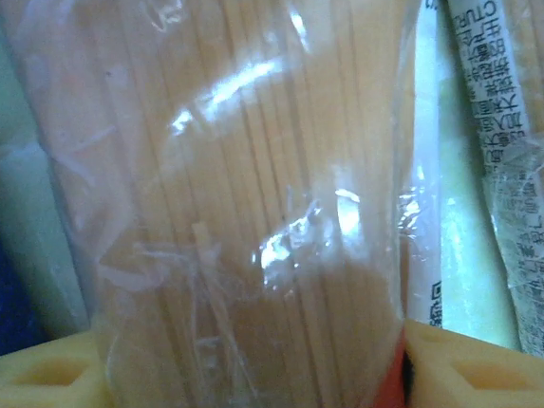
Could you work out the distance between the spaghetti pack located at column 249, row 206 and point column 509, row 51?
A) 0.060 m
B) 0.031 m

A)

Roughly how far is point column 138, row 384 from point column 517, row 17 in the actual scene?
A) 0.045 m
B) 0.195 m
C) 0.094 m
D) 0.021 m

C)

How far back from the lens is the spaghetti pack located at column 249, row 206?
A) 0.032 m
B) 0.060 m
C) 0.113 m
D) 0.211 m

B)

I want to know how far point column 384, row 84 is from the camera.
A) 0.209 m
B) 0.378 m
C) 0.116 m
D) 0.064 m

D)

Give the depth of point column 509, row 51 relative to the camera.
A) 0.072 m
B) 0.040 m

A)

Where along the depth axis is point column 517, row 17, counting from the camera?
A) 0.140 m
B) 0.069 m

B)

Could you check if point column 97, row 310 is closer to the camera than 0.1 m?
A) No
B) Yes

B)

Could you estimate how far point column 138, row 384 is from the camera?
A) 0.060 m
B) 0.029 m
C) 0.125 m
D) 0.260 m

A)

